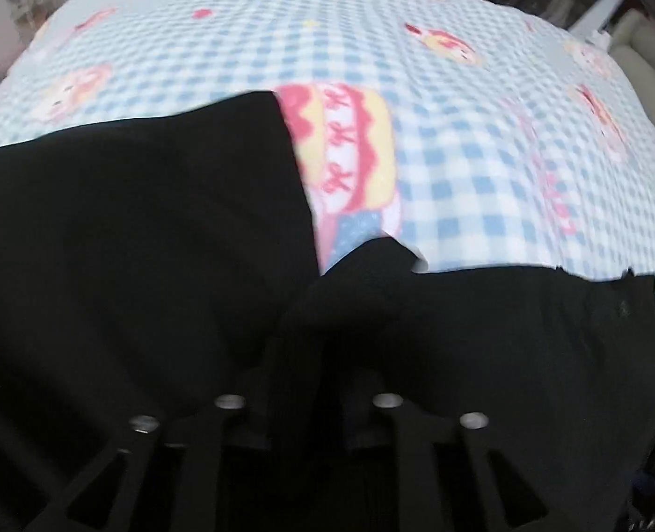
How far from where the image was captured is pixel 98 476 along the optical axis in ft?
0.12

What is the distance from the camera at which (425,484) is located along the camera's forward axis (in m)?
0.05

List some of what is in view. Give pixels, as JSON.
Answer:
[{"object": "black garment", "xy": [122, 242]}, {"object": "blue-checked cartoon bedsheet", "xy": [450, 186]}]

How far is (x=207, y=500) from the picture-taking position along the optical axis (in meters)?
0.04

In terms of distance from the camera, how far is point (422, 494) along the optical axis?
0.04 metres

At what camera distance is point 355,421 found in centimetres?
7.5

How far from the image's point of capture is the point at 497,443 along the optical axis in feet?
0.19

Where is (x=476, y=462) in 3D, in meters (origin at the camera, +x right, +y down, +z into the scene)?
(0.040, 0.049, 0.054)

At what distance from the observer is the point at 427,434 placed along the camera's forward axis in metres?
0.07

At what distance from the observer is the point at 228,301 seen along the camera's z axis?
12.7cm
